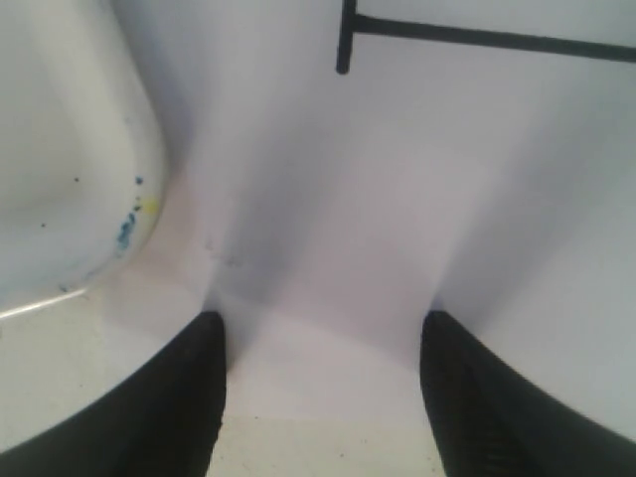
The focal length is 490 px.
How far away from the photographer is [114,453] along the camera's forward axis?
6.4 centimetres

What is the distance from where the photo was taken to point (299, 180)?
112mm

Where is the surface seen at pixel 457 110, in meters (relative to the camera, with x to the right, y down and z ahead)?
(0.031, -0.023, 0.106)

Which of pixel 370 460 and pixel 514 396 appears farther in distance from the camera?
pixel 370 460

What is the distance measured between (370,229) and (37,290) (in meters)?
0.075

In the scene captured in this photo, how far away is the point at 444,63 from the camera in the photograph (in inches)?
4.07

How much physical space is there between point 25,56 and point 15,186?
29 mm

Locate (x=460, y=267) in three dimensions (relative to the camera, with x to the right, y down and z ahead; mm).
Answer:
(34, 12, 117)

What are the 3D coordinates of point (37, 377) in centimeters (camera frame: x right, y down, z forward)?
(-7.3, 4.2, 12.9)

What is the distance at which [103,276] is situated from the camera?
107mm

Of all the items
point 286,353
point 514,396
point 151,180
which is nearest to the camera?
point 514,396

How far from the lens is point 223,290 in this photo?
0.120 metres

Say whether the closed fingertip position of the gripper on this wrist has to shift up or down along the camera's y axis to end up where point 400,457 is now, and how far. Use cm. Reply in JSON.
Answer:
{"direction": "down", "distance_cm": 3.4}

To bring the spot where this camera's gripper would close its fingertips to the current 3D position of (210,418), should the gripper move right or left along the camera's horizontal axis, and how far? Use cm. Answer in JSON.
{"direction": "left", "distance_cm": 2.4}

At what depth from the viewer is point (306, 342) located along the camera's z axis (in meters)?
0.124

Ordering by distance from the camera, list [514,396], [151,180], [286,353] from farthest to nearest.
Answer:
[286,353]
[151,180]
[514,396]

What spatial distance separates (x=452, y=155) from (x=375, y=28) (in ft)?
0.105

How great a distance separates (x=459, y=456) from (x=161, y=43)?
0.102 m

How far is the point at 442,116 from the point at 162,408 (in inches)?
3.10

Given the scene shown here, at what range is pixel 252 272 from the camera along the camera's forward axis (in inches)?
4.68

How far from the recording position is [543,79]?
0.104m

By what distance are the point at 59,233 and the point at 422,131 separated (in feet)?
0.280

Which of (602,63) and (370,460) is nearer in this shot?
(602,63)

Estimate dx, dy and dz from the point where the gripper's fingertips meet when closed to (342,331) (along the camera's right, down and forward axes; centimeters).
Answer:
(0.5, -0.3, 0.3)

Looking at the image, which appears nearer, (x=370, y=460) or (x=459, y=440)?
(x=459, y=440)

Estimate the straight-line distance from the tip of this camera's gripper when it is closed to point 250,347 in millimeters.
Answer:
19

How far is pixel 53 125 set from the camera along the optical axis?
0.107 metres
